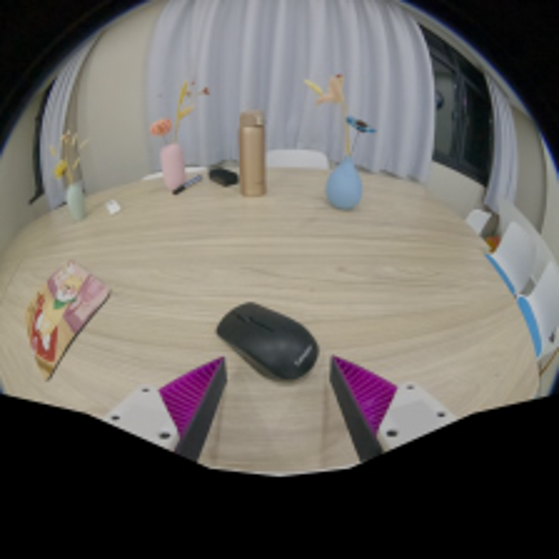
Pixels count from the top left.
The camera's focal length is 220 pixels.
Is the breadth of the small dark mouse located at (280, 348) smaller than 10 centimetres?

Yes

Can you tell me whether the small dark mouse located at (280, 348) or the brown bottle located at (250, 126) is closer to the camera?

The small dark mouse

